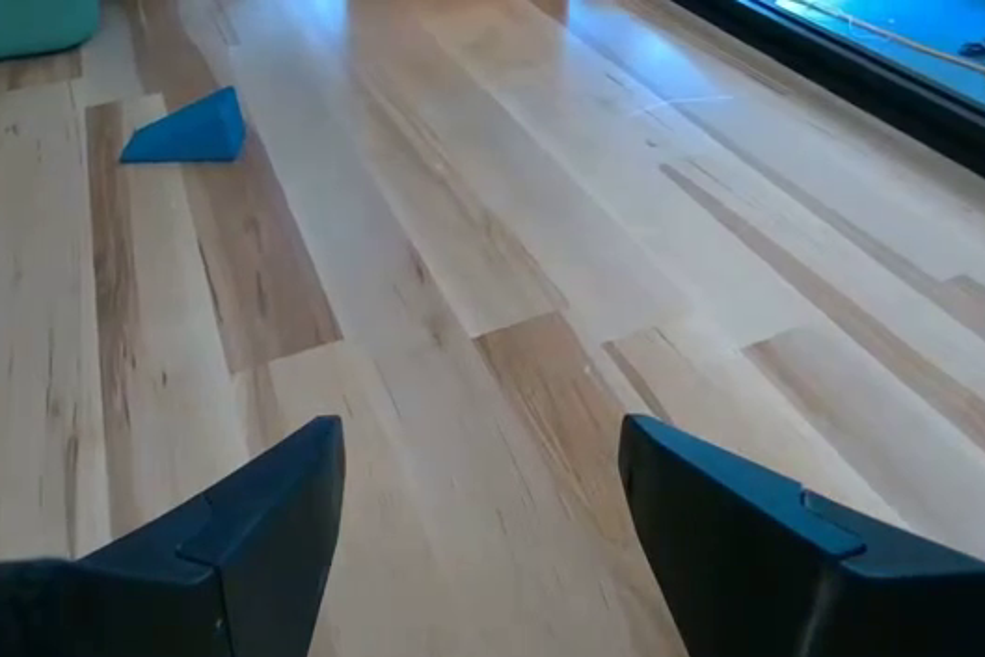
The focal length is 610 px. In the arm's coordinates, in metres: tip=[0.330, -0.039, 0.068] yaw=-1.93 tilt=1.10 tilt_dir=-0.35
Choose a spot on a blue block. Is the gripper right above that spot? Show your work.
Blue block: at (200, 133)
Where the gripper would land: (477, 598)
Gap right in the picture ≈ -0.129 m
Gap up in the picture ≈ 0.221 m
Picture right, in the arm's axes = (cos(yaw), sin(yaw)) = (cos(-1.93), sin(-1.93)) = (-0.352, -0.936)
Picture up, in the arm's axes = (-sin(yaw), cos(yaw)) = (0.936, -0.352)
Move = gap right * picture right + gap up * picture up = -0.129 * (-0.352, -0.936) + 0.221 * (0.936, -0.352) = (0.252, 0.043) m
Goal = tip + move = (0.330, -0.039) + (0.252, 0.043) = (0.582, 0.004) m
Distance to move = sqrt(0.252^2 + 0.043^2) = 0.256 m
Lined up (within 0.02 m)? 0.256 >= 0.02, so no
